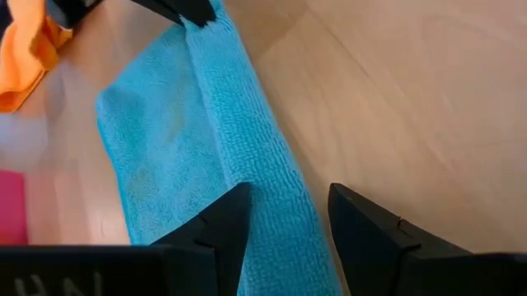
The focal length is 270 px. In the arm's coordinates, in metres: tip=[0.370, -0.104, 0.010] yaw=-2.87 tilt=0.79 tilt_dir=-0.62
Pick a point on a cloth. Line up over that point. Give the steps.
Cloth: at (34, 38)
Going straight down, the gripper lands at: (304, 198)
Gap right in the picture ≈ -0.284 m
Gap up in the picture ≈ 0.173 m
Picture right, in the arm's axes = (cos(yaw), sin(yaw)) = (cos(-2.87), sin(-2.87)) = (-0.963, -0.268)
Picture up, in the arm's axes = (-sin(yaw), cos(yaw)) = (0.268, -0.963)
Move = gap right * picture right + gap up * picture up = -0.284 * (-0.963, -0.268) + 0.173 * (0.268, -0.963) = (0.320, -0.090) m
Target = tip + move = (0.370, -0.104) + (0.320, -0.090) = (0.690, -0.194) m
Length of the move = sqrt(0.320^2 + (-0.090)^2) = 0.332 m
Lined up to begin with (within 0.02 m)? 0.332 >= 0.02, so no
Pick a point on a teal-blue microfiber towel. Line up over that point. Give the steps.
Teal-blue microfiber towel: at (193, 136)
Going straight down, the gripper lands at: (304, 198)
Gap right in the picture ≈ -0.071 m
Gap up in the picture ≈ 0.039 m
Picture right, in the arm's axes = (cos(yaw), sin(yaw)) = (cos(-2.87), sin(-2.87)) = (-0.963, -0.268)
Picture up, in the arm's axes = (-sin(yaw), cos(yaw)) = (0.268, -0.963)
Move = gap right * picture right + gap up * picture up = -0.071 * (-0.963, -0.268) + 0.039 * (0.268, -0.963) = (0.079, -0.019) m
Target = tip + move = (0.370, -0.104) + (0.079, -0.019) = (0.449, -0.123) m
Length of the move = sqrt(0.079^2 + (-0.019)^2) = 0.081 m
Lined up to begin with (within 0.02 m)? 0.081 >= 0.02, so no
